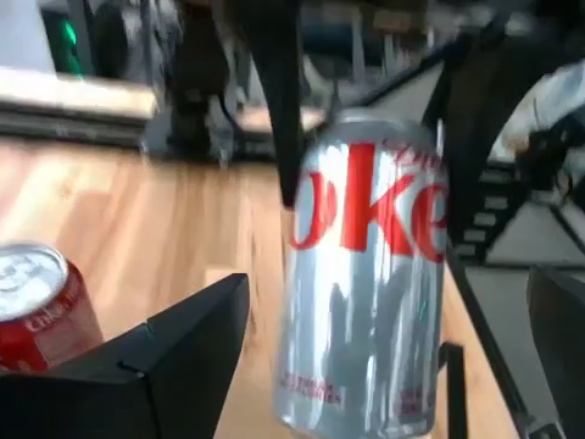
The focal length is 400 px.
<question>What depth does the camera see the point at (328, 184) at? [centimetres] A rough figure will do. Just the number.</question>
<answer>15</answer>
<question>Please identify which of the point at (83, 105) and the point at (451, 112) is nearest the camera.</question>
<answer>point at (451, 112)</answer>
<question>What distance separates the point at (230, 335) from the camera? [centimetres] A rough figure will do. Just the number.</question>
<answer>9</answer>
<question>what depth is the point at (173, 74) at
[centimetres] A rough figure will do. Just the number.</question>
<answer>50</answer>
<question>what depth is the point at (141, 237) at
[centimetres] A rough figure will do. Just the number.</question>
<answer>48</answer>
<question>Can you tell how far the point at (163, 300) is from the camera? [centimetres] A rough figure will do. Just the number.</question>
<answer>43</answer>
<question>Tell me the distance between the point at (451, 112) and the point at (230, 335). [centimetres] A rough figure will do. Just the number.</question>
<answer>13</answer>
<question>Estimate the true distance between the point at (163, 300) and the point at (83, 105). [centimetres] A rough figure will do. Just the number.</question>
<answer>39</answer>
